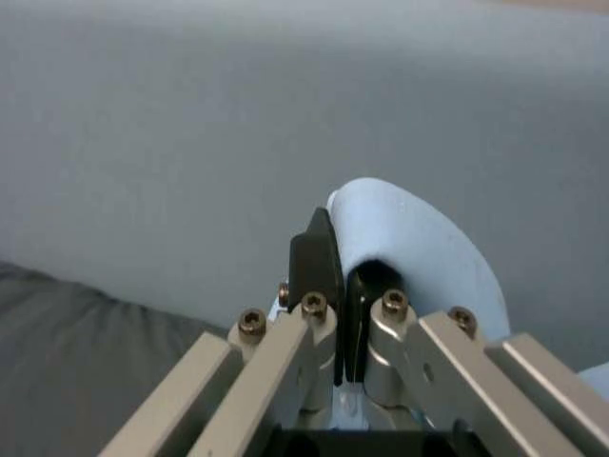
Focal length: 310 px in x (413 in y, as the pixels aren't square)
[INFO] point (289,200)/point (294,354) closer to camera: Point (294,354).
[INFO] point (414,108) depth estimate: 12.0 inches.
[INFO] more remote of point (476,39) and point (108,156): Point (108,156).
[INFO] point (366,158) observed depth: 13.4 inches.
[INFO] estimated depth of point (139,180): 16.2 inches.
